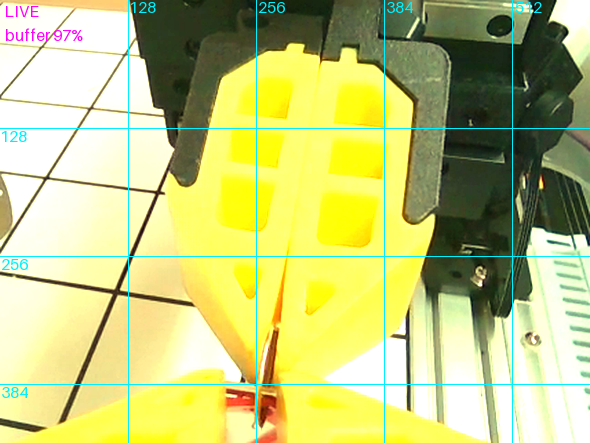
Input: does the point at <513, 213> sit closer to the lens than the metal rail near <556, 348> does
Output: No.
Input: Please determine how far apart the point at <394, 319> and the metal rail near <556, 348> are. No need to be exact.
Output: 12 inches.
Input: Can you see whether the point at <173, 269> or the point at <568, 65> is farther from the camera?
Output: The point at <173, 269>.
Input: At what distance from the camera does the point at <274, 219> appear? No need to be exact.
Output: 4 inches.
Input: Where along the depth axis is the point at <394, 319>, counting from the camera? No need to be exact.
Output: 4 inches.
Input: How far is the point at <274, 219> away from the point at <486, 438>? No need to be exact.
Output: 11 inches.
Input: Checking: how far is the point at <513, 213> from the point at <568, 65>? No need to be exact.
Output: 5 inches.
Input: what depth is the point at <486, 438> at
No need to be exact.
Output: 13 inches.
